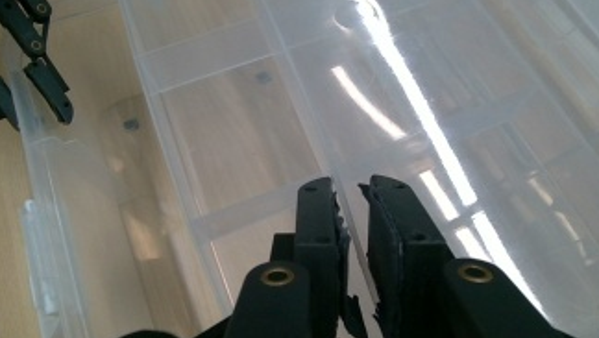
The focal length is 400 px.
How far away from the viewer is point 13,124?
241 mm

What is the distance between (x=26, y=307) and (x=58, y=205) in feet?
0.38

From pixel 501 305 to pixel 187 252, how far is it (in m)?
0.27

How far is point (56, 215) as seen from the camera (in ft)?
0.72

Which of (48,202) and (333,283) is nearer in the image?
(333,283)

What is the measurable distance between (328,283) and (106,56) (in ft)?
1.22

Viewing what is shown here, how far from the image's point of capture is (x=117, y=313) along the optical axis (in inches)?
11.11

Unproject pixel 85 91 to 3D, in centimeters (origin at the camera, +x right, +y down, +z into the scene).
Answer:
(-18.7, -6.8, 36.1)

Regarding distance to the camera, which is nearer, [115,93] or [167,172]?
[167,172]

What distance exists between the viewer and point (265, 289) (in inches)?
2.57

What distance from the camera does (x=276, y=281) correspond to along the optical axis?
6.9cm

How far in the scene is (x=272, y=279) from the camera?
0.229ft

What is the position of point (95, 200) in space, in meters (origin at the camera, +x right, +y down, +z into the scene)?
(-0.159, 0.025, 0.318)

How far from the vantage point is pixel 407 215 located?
84mm

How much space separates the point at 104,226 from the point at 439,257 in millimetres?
294

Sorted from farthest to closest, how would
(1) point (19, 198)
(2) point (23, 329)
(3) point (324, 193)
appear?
(1) point (19, 198), (2) point (23, 329), (3) point (324, 193)

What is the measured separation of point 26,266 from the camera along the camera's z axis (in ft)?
0.98

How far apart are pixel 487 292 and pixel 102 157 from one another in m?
0.33

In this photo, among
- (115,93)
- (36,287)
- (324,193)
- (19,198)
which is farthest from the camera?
(115,93)

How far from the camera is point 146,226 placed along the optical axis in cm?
30.9

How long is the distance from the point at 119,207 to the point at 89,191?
2.9cm

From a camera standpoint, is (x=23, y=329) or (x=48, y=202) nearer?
(x=48, y=202)

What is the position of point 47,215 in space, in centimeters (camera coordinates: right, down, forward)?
(-13.0, 2.4, 21.2)
